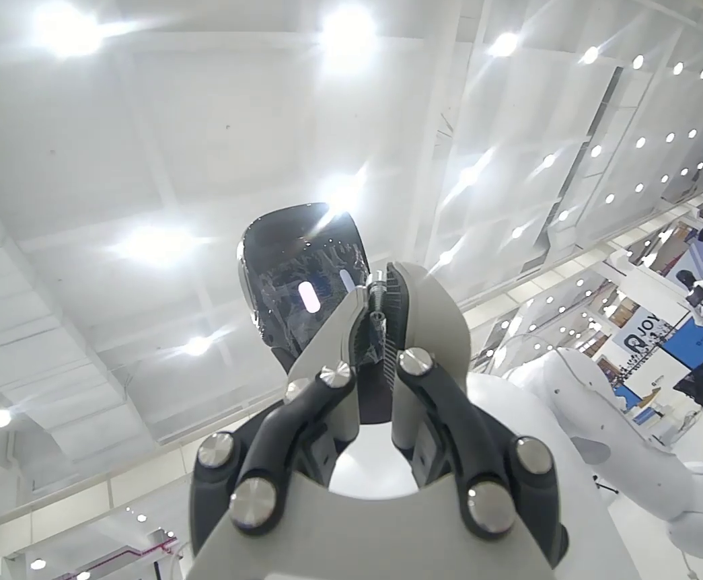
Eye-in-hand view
Q1. I want to know how far point column 488, row 199 is from the camera. Give it in feet. Format: JSON
A1. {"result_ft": 14.6}

Q2. Work out how far point column 211, row 184 is from the camera's viewpoint. Give it in feet. Format: JSON
A2. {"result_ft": 9.8}

Q3. depth from camera for point column 181, row 448
Give it in feet. Format: JSON
A3. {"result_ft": 13.2}

Q4. Point column 533, row 347 — depth in feet? Format: JSON
A4. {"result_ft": 20.5}

Q5. Depth reading at point column 134, row 79 in feet? Format: JSON
A5. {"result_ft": 7.8}

Q6. From where this photo was taken, how far away is point column 320, row 358 in feet? Format: JSON
A6. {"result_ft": 0.3}

Q7. I need to know: is point column 559, row 338 over 12 ft from the camera? Format: JSON
A7. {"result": true}

